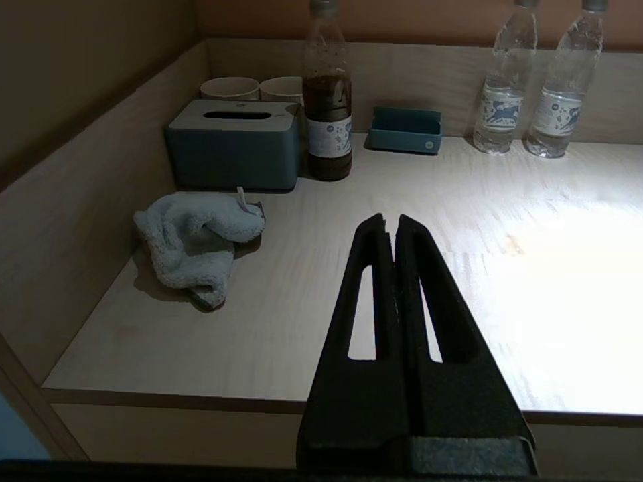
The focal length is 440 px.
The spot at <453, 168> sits 65 centimetres from the camera.
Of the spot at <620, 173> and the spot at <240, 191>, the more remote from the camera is the spot at <620, 173>.
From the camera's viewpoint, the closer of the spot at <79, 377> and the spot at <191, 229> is the spot at <79, 377>.
